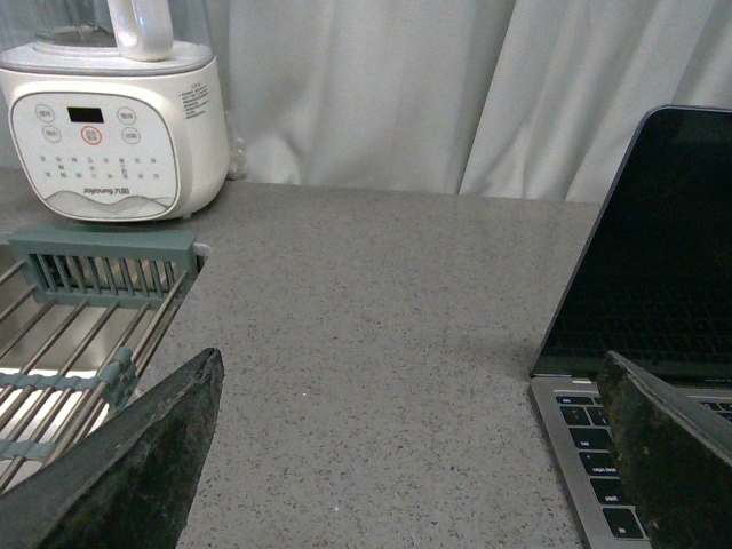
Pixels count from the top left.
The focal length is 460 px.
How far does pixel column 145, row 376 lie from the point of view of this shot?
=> 339mm.
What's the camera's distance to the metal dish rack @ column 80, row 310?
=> 488mm.
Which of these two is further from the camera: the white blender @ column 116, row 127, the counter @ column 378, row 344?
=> The white blender.
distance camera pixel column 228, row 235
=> 524mm.
